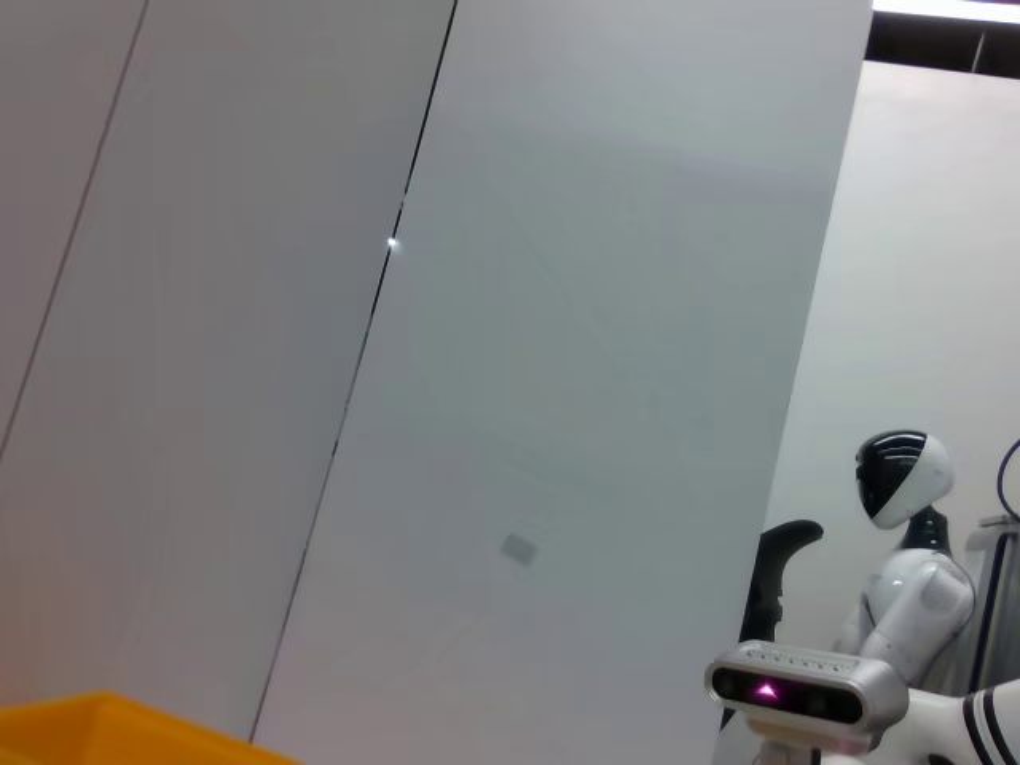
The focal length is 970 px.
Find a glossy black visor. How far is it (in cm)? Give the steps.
Location: (890, 470)
Edges: (859, 493), (908, 431)
Size in the image = √((908 − 859)² + (493 − 431)²) = 79 px
Real size ≈ 16.7 cm
Distance = focal length × real size ÷ size in the image = 970 × 16.7 ÷ 79 = 205.1 cm
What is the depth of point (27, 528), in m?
0.57
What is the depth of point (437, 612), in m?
0.89
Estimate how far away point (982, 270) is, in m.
2.62
